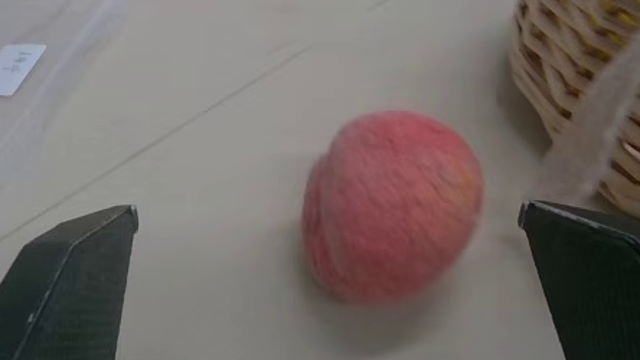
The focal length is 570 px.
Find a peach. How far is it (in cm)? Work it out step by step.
Location: (394, 205)
Endpoints: (331, 291), (444, 126)
Apparent span = sqrt((444 - 331)**2 + (291 - 126)**2) = 200 px
Actual span ~ 6.6 cm
Distance from the camera = focal length * actual span / apparent span = 570 * 6.6 / 200 = 18.8 cm
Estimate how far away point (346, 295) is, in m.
0.188
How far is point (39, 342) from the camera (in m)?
0.062
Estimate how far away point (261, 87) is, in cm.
28.8
